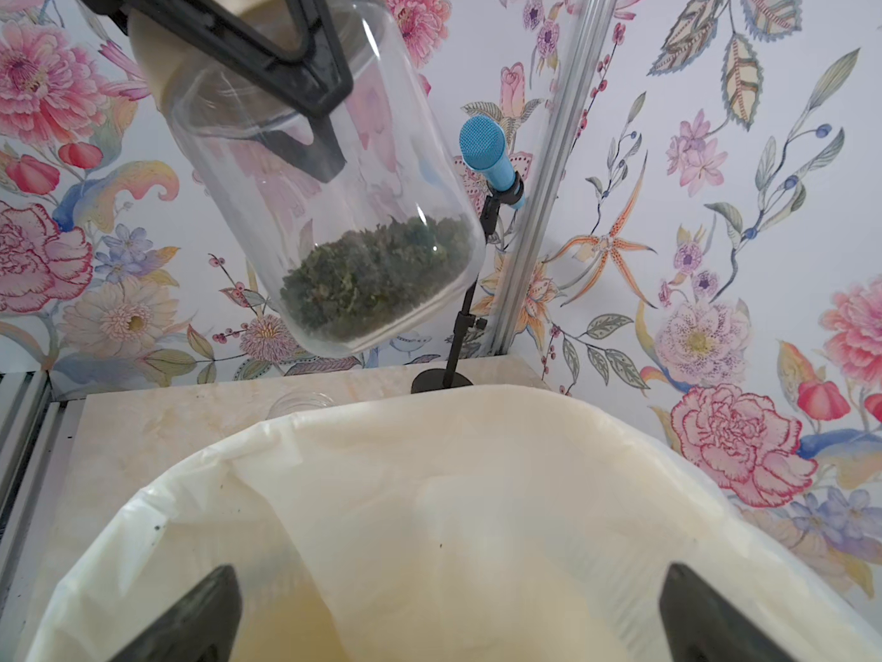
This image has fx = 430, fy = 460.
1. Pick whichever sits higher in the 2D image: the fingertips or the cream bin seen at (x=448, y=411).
the cream bin seen at (x=448, y=411)
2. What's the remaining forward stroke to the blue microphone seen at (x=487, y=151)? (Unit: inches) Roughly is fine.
17
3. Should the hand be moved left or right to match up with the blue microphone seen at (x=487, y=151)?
right
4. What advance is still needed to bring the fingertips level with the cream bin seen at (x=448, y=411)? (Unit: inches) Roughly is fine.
5
